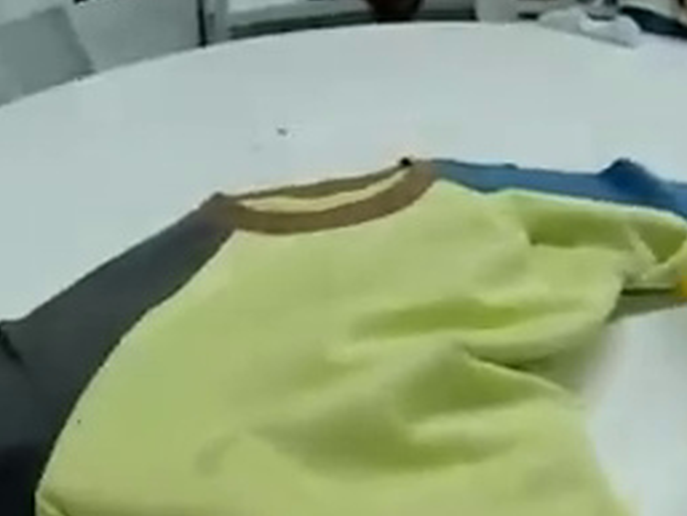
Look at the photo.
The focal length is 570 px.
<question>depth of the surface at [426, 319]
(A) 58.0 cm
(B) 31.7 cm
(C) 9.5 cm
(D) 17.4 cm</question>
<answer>D</answer>
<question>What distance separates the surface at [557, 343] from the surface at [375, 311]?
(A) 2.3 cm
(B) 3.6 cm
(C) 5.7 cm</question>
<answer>C</answer>
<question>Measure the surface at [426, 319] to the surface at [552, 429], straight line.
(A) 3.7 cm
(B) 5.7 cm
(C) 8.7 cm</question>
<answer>B</answer>
